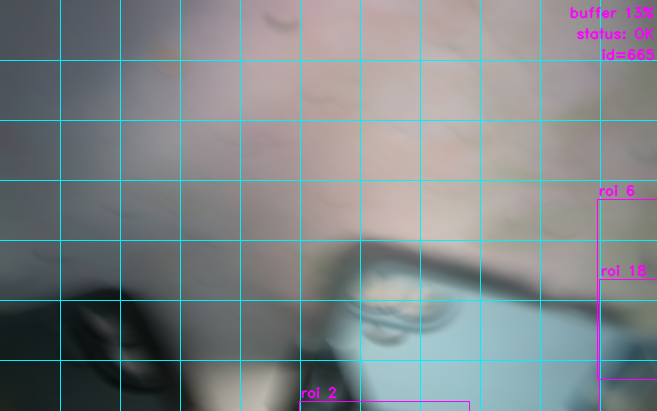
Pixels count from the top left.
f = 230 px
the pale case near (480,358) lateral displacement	right by 7.4 centimeters
